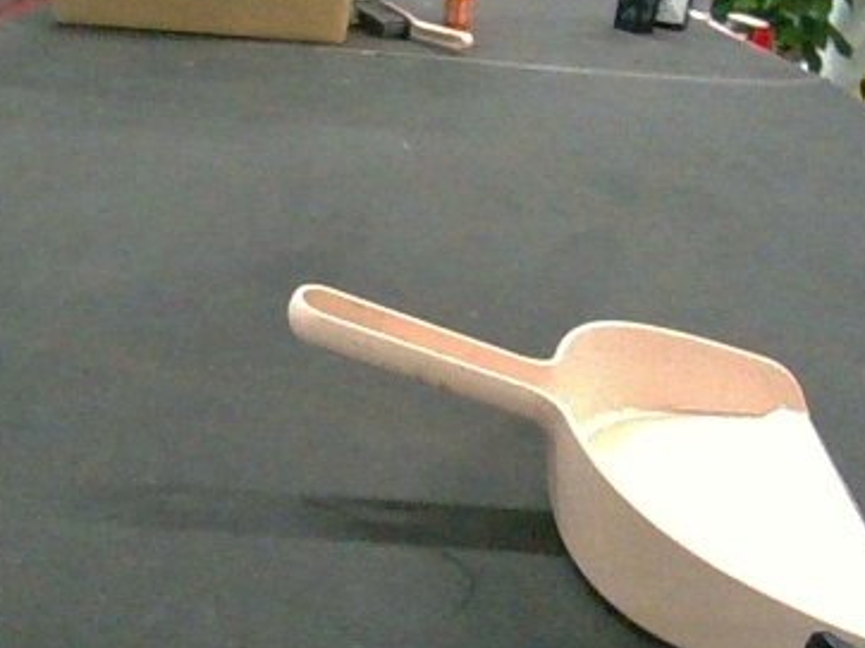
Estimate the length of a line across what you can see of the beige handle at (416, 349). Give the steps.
Physical size ≈ 12.1 cm
Endpoints: (289, 305), (553, 397)
Apparent size = √((553 - 289)² + (397 - 305)²) = 280 px
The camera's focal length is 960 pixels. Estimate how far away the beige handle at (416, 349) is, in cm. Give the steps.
Distance = focal length · physical size / apparent size = 960 · 12.1 / 280 = 41.5 cm
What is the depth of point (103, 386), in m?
0.546
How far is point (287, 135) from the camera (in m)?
1.013
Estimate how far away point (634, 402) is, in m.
0.527
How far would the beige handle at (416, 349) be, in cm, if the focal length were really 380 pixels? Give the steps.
Distance = focal length · physical size / apparent size = 380 · 12.1 / 280 = 16.4 cm
